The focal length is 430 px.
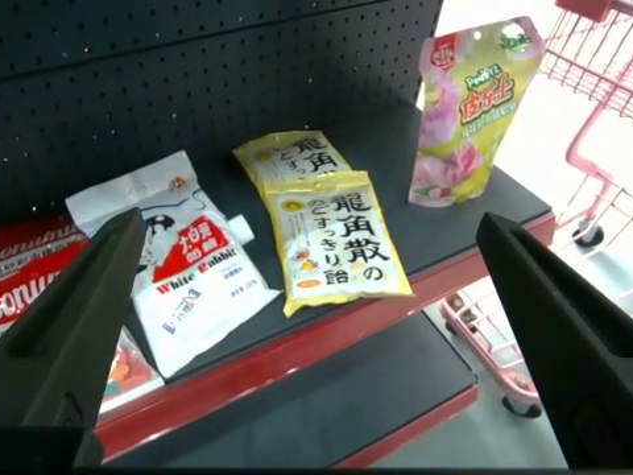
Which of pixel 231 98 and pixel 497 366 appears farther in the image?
pixel 497 366

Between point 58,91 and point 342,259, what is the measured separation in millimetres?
349

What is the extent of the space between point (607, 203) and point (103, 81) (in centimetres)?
115.9

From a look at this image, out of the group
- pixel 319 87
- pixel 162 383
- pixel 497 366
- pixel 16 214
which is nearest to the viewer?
pixel 162 383

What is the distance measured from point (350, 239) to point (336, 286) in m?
0.066

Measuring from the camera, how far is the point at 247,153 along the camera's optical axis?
58.5 cm

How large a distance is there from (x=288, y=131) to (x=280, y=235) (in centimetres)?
21.8

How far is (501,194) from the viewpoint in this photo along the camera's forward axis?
0.588 m

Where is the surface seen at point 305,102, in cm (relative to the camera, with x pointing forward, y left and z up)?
(61.9, 1.7, 19.2)

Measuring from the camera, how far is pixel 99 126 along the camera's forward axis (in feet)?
1.594

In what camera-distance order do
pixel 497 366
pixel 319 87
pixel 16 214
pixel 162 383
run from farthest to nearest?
1. pixel 497 366
2. pixel 319 87
3. pixel 16 214
4. pixel 162 383

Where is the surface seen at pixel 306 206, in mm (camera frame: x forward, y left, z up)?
(507, 13, 36)

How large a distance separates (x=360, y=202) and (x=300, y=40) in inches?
8.89

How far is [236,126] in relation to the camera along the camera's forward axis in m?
0.585

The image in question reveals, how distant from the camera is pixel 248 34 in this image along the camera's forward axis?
515 mm

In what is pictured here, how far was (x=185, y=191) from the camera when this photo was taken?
0.472 metres

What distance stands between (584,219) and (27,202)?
49.32 inches

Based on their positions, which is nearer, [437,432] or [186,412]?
[186,412]

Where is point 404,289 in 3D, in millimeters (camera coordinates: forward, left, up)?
(445, -87, -53)

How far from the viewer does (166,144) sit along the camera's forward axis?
1.796 feet

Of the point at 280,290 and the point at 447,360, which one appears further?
the point at 447,360

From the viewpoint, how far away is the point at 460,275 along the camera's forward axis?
0.517 metres

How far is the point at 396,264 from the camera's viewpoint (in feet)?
1.518
